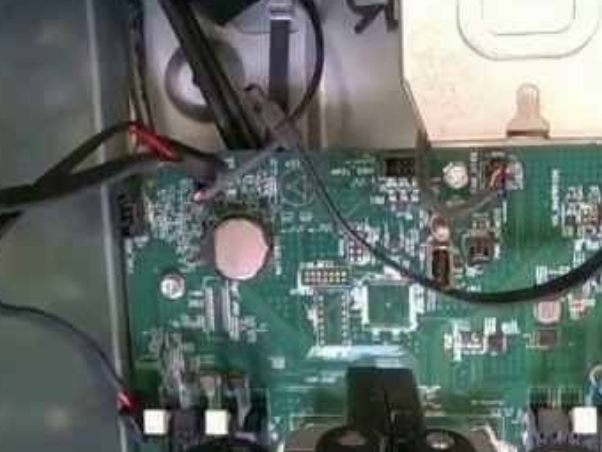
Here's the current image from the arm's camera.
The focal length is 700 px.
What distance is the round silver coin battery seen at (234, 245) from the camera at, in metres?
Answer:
Roughly 0.227 m.
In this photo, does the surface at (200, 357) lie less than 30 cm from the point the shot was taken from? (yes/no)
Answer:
yes
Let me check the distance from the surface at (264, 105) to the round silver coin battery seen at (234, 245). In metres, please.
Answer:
Just about 0.062 m.
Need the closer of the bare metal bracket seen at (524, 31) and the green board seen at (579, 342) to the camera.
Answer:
It looks like the bare metal bracket is nearer.
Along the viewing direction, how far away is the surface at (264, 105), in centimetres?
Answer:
That's 17.9 cm.
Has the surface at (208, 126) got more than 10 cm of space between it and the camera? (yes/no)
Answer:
yes
